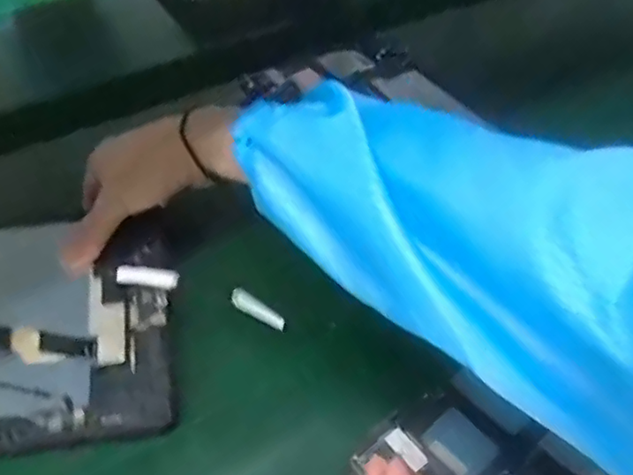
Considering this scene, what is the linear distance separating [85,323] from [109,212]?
0.070 m

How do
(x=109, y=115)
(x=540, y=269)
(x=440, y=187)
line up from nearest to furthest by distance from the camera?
(x=540, y=269) < (x=440, y=187) < (x=109, y=115)

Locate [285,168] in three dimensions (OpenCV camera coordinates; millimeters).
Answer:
(-16, -35, 312)

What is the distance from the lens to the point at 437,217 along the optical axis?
26.4cm

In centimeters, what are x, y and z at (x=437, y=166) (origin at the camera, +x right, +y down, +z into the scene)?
(5.4, -3.2, 27.7)

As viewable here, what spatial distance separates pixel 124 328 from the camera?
35.8cm

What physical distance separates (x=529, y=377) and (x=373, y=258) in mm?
81

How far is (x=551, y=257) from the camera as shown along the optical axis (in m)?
0.240

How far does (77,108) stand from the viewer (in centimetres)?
60.4

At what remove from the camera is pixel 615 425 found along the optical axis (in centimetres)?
24.1

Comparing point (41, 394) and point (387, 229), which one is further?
point (41, 394)

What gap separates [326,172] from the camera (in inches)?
11.66

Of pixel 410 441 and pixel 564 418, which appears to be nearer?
pixel 564 418

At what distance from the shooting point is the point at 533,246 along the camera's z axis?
24.3cm

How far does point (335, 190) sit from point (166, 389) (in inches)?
5.97

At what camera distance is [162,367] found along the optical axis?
34.9 cm

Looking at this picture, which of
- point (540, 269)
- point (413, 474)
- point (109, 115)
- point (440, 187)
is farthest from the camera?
point (109, 115)

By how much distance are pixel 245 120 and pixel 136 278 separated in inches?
4.54

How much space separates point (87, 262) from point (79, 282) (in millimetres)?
14

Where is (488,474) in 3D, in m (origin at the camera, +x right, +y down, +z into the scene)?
(0.086, 0.118, 0.312)

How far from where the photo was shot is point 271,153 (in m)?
0.315

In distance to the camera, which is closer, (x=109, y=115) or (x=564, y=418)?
(x=564, y=418)

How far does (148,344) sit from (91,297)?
4.9 centimetres
